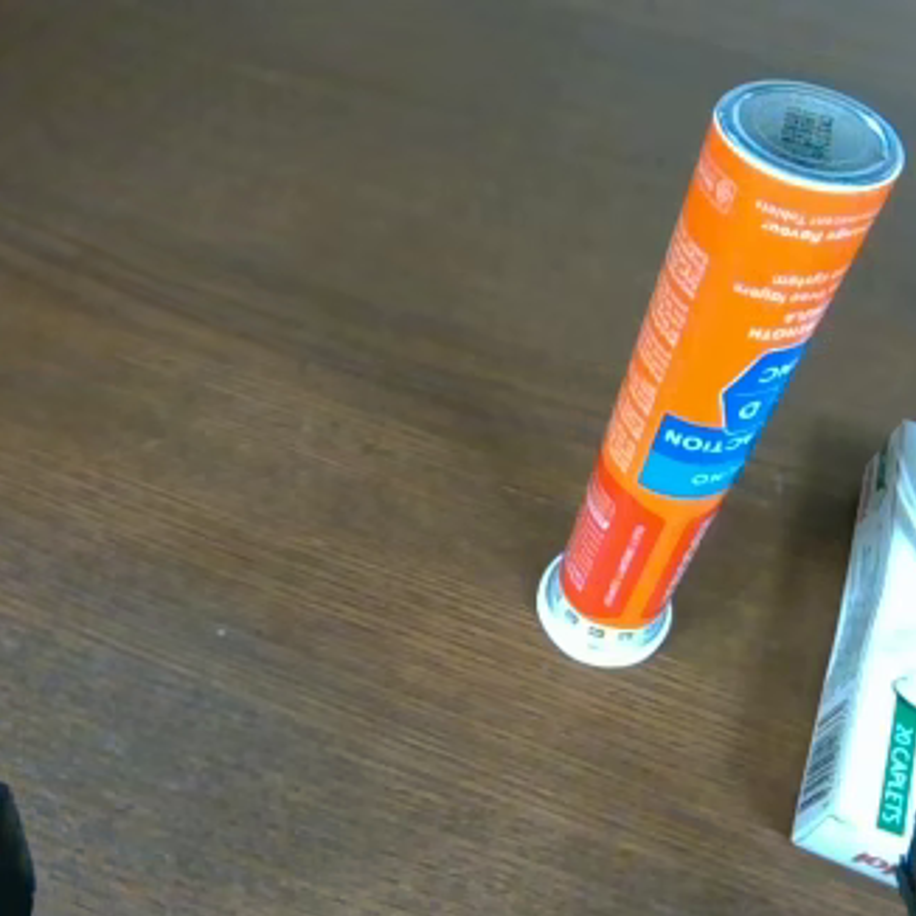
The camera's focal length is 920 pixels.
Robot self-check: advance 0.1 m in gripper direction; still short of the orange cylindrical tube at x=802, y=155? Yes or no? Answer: no
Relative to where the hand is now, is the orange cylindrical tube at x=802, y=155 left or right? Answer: Should be right.
